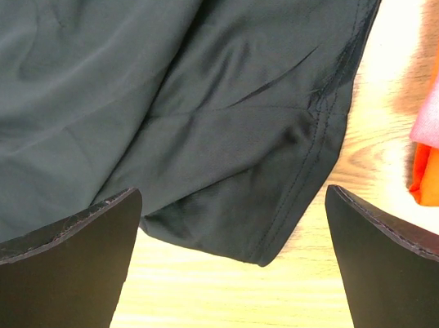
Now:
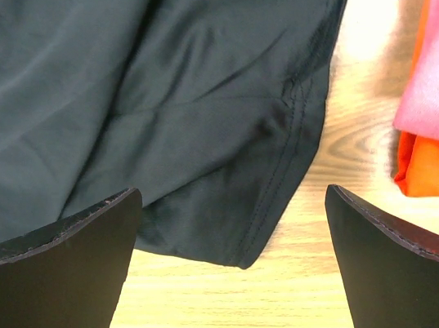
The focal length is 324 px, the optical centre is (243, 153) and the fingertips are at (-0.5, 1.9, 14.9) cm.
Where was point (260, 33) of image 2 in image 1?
[291, 50]
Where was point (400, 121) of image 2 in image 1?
[416, 133]
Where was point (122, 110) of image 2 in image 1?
[160, 112]
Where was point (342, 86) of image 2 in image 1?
[364, 101]
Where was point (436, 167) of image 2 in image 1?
out of view
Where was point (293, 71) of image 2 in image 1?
[319, 85]
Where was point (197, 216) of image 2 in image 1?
[222, 213]
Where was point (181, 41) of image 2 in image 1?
[220, 53]
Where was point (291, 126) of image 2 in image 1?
[315, 136]
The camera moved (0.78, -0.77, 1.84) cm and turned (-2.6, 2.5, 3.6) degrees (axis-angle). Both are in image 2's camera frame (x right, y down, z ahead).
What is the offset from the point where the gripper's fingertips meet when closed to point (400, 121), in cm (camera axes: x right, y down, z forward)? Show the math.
In image 1: (416, 133)
Lens distortion: small
With the camera's turn undone = (416, 133) rotated by (2.6, -2.5, -3.6) degrees = (397, 109)
Shift in y = 109 - 121 = -12 px
Pixels from centre = 109 - 153 = -44 px
Depth = (focal length * move down - pixels from centre * move ahead) / shift = (324 * (-0.77) - (-44) * 1.84) / (-12) = (-249.48 - (-80.96)) / (-12) = -168.52 / (-12) = 14.0 cm
Right of the camera = (x - centre x) * depth / focal length = (400 - 243) * 14.0 / 324 = 6.8 cm
Down from the camera = (y - centre y) * depth / focal length = (121 - 153) * 14.0 / 324 = -1.4 cm
From the fingertips = (right, down, depth) - fingertips = (6.8, -1.4, 14.0) - (-0.5, 1.9, 14.9) = (7.3, -3.3, -0.9) cm
Between the fingers? no
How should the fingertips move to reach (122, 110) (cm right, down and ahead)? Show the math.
In image 1: (160, 112)
Lens distortion: small, but the parallax is too slight for a reliable depth
Estimated depth: about 21.3 cm
Right of the camera = (x - centre x) * depth / focal length = (122 - 243) * 21.3 / 324 = -8.0 cm
Down from the camera = (y - centre y) * depth / focal length = (110 - 153) * 21.3 / 324 = -2.8 cm
From the fingertips = (right, down, depth) - fingertips = (-8.0, -2.8, 21.3) - (-0.5, 1.9, 14.9) = (-7.5, -4.7, 6.4) cm
Between the fingers? no
